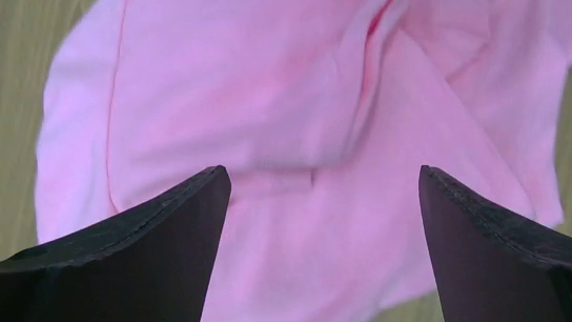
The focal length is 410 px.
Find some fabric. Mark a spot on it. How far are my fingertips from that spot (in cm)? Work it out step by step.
Where the fingertips would meet: at (323, 174), depth ≈ 14.9 cm
Fabric: at (368, 46), depth ≈ 22.6 cm
Forward = object depth - fingertip depth = 22.6 - 14.9 = 7.7 cm
Right of the fingertips ≈ 2.2 cm
Down from the fingertips ≈ -6.1 cm
Straight-line distance = sqrt(forward^2 + right^2 + down^2) = sqrt(7.7^2 + 2.2^2 + (-6.1)^2) = 10.1 cm
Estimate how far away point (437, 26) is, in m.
0.234
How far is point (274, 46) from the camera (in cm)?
23.2
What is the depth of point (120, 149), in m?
0.231
